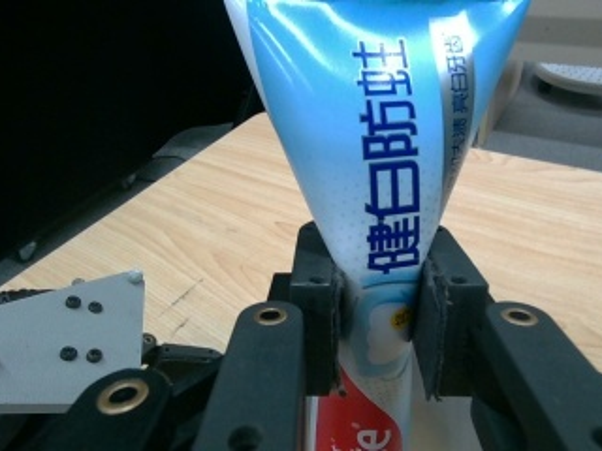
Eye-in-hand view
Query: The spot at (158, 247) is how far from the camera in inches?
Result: 14.2 in.
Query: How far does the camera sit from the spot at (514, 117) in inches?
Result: Close to 63.3 in.
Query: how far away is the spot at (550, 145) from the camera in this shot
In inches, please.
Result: It's about 55.9 in away.
